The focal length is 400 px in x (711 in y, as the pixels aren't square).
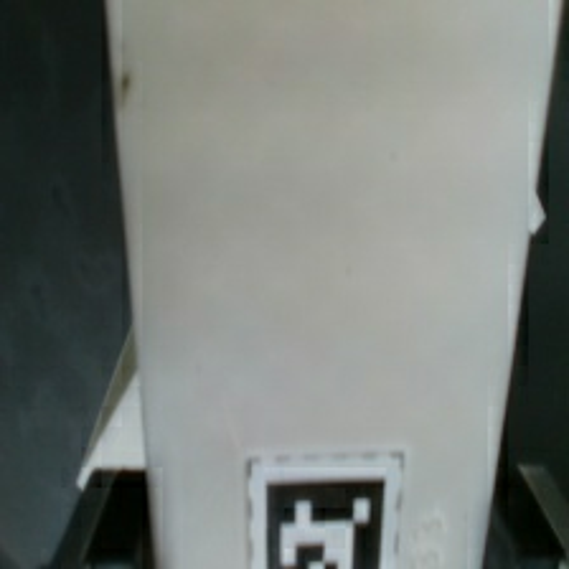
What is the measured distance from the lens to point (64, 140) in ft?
0.74

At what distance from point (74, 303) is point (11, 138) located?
2.43 inches

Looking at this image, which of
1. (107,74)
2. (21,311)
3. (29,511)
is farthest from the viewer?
(29,511)

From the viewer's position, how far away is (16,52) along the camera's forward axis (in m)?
0.21

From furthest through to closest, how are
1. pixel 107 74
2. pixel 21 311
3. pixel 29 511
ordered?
pixel 29 511 → pixel 21 311 → pixel 107 74

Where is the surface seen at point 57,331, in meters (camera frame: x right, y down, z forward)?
(-0.143, 0.018, 0.249)

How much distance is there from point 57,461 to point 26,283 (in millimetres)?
73

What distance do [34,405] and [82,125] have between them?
0.367ft

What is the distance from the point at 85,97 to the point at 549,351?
303mm

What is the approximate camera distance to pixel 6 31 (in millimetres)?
211

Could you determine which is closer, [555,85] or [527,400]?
[555,85]

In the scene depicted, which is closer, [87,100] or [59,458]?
[87,100]

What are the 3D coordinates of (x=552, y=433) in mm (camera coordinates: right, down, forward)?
(187, 61, 286)

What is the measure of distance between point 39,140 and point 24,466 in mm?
128

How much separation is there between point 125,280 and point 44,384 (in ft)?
0.23

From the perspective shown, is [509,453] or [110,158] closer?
[110,158]

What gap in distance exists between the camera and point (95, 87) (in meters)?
0.22

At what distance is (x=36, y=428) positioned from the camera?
263 mm

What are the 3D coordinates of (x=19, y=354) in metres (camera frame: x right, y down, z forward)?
(-0.168, 0.026, 0.251)

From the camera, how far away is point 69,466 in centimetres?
27.1

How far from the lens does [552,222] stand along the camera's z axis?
0.25 meters

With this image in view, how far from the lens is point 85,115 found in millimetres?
223

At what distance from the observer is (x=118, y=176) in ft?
0.76
